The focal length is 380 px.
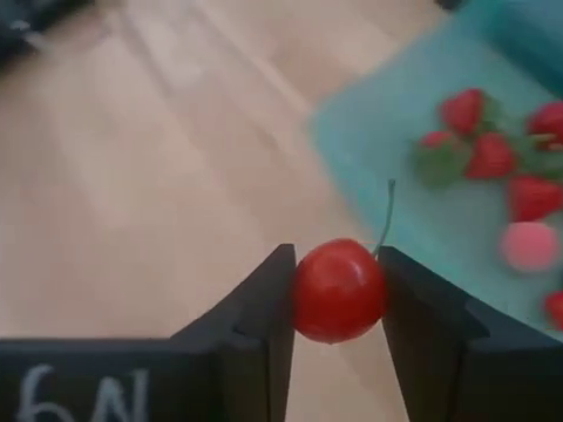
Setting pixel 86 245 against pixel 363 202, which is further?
pixel 86 245

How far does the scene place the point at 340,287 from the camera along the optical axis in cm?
8.9

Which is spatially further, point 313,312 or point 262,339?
point 313,312

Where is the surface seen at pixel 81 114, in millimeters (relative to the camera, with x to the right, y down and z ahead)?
(-182, -88, 357)

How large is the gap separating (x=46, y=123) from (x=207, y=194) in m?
0.181

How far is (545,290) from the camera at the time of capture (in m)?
0.231

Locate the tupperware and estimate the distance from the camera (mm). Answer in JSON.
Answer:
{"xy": [477, 223], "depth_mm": 255}

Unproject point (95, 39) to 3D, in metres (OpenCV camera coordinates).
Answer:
(-0.186, -0.172, 0.391)

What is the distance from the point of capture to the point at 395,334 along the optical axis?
0.087 m

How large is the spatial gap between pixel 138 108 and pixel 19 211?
13.2 centimetres

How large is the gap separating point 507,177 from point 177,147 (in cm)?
25.6

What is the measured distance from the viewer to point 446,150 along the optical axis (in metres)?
0.250

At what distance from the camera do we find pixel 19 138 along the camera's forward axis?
35.9 cm

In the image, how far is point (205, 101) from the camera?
337mm

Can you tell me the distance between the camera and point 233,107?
0.330m

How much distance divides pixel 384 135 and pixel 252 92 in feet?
0.394

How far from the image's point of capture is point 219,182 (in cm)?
30.5

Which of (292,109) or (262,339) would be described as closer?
(262,339)
